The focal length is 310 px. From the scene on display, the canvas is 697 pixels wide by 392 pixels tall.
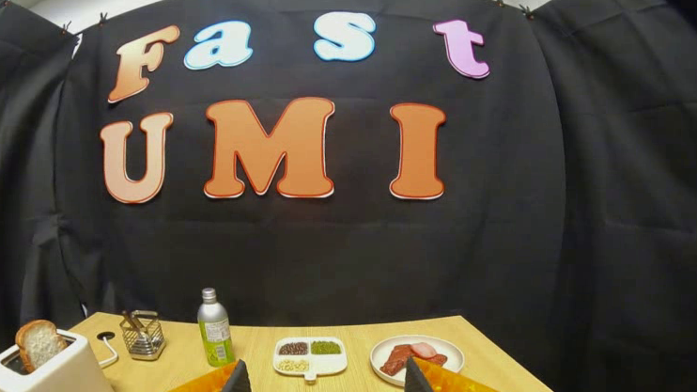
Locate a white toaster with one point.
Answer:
[50, 386]

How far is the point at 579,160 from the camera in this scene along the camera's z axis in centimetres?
79.0

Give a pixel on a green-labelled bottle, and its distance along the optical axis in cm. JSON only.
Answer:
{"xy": [214, 328], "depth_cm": 50.0}

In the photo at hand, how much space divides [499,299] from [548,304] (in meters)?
0.218

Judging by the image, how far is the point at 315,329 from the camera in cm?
72.9

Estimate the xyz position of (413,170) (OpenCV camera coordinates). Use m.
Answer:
(0.180, -0.083, 0.838)

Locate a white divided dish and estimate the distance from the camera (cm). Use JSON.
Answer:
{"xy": [310, 354], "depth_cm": 56.4}

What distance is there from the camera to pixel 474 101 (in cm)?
85.2

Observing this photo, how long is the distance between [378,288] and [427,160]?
0.435m

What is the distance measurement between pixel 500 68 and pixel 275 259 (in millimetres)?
1002

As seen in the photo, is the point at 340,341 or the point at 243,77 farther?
the point at 243,77

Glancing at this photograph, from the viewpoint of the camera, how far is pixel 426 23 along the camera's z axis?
2.762ft

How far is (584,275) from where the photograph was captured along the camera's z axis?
29.23 inches

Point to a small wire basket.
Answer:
(144, 334)

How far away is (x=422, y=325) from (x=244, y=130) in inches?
30.73

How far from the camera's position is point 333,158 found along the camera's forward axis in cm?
82.3

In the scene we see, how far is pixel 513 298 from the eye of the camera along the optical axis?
84.6cm

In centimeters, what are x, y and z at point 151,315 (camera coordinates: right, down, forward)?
(-46.2, 30.5, 56.2)

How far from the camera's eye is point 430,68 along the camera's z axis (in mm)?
841

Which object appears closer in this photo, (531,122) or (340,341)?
(340,341)
